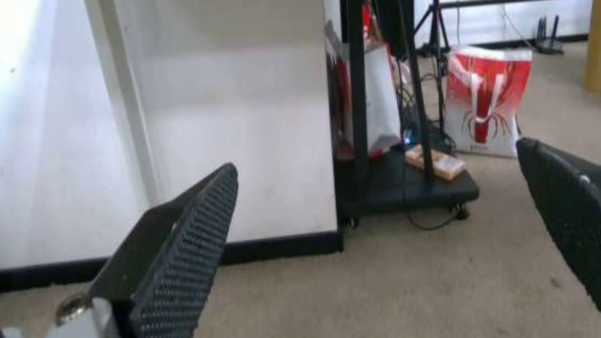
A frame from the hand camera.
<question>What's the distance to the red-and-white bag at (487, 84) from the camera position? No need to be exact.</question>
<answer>I'd say 1.29m.</answer>
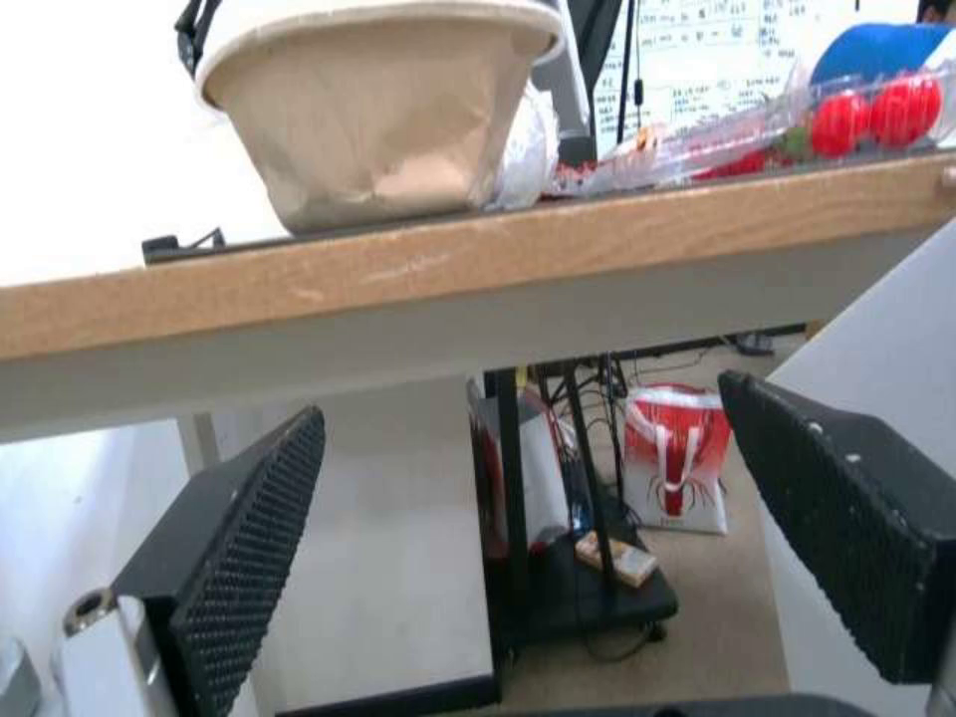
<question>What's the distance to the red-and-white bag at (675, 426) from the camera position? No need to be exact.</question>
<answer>I'd say 1.35m.</answer>
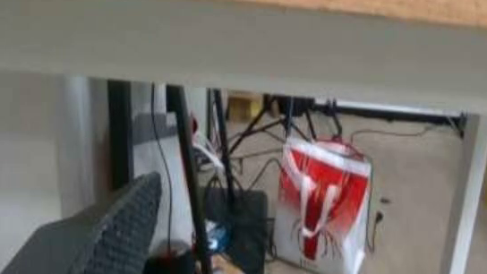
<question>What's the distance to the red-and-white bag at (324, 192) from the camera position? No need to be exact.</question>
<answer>I'd say 1.33m.</answer>
